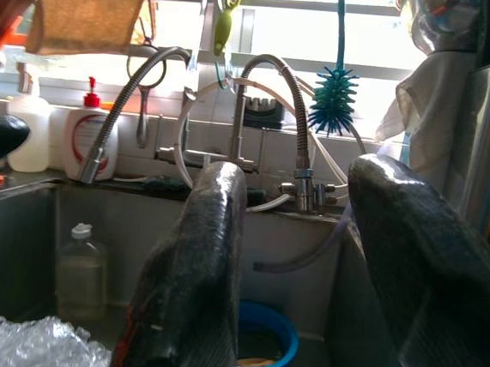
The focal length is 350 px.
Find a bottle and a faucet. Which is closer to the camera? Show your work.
Bottle: at (81, 259), depth ≈ 56.5 cm
Faucet: at (89, 168), depth ≈ 44.6 cm
Compare the depths: 44.6 < 56.5
Closer: faucet
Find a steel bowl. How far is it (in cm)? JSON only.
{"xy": [438, 5], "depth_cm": 44.7}
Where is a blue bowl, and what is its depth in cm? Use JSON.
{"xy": [284, 329], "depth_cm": 54.0}
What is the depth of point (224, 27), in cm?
54.0
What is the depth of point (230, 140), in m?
0.583
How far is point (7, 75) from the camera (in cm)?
68.7
